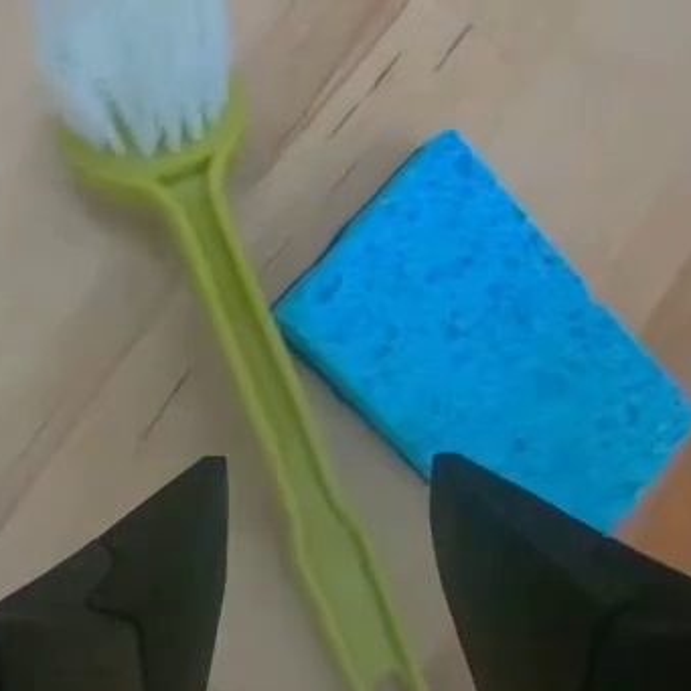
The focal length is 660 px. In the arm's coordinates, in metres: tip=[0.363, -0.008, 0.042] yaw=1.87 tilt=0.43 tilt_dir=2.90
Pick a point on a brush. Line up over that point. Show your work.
Brush: at (136, 53)
Going straight down, the gripper lands at: (280, 455)
Error right in the picture ≈ -0.032 m
Error up in the picture ≈ 0.076 m
Picture right, in the arm's axes = (cos(yaw), sin(yaw)) = (cos(1.87), sin(1.87)) = (-0.295, 0.956)
Picture up, in the arm's axes = (-sin(yaw), cos(yaw)) = (-0.956, -0.295)
Move = error right × picture right + error up × picture up = -0.032 × (-0.295, 0.956) + 0.076 × (-0.956, -0.295) = (-0.063, -0.053) m
New position = tip + move = (0.363, -0.008) + (-0.063, -0.053) = (0.300, -0.061) m
Distance to move = √((-0.063)² + (-0.053)²) = 0.082 m
Already lined up (within 0.02 m)? 0.082 ≥ 0.02, so no
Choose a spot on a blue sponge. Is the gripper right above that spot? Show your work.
Blue sponge: at (442, 315)
Going straight down, the gripper lands at: (280, 455)
Error right in the picture ≈ 0.040 m
Error up in the picture ≈ 0.033 m
Picture right, in the arm's axes = (cos(yaw), sin(yaw)) = (cos(1.87), sin(1.87)) = (-0.295, 0.956)
Picture up, in the arm's axes = (-sin(yaw), cos(yaw)) = (-0.956, -0.295)
Move = error right × picture right + error up × picture up = 0.040 × (-0.295, 0.956) + 0.033 × (-0.956, -0.295) = (-0.043, 0.029) m
New position = tip + move = (0.363, -0.008) + (-0.043, 0.029) = (0.320, 0.021) m
Distance to move = √((-0.043)² + 0.029²) = 0.052 m
Lined up (within 0.02 m)? 0.052 ≥ 0.02, so no
